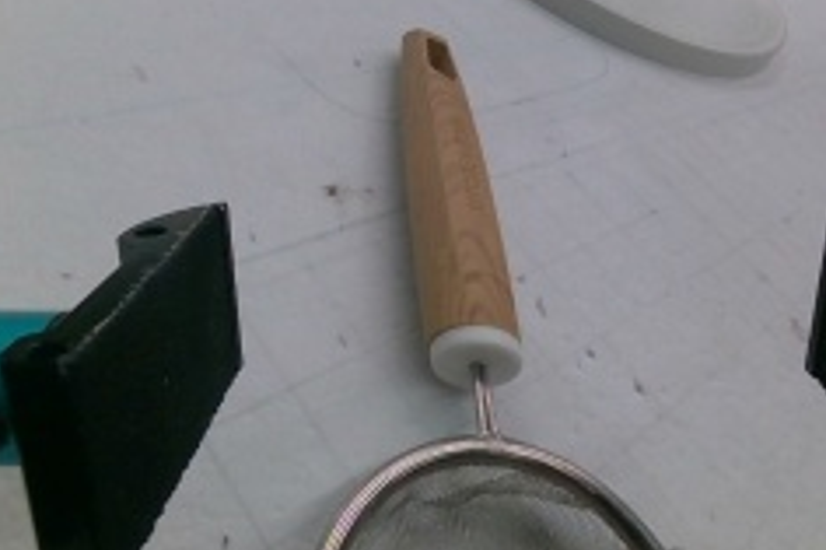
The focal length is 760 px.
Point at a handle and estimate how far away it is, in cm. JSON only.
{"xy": [470, 317], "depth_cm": 15.4}
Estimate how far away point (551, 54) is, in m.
0.289
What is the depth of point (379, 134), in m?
0.213
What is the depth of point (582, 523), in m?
0.148
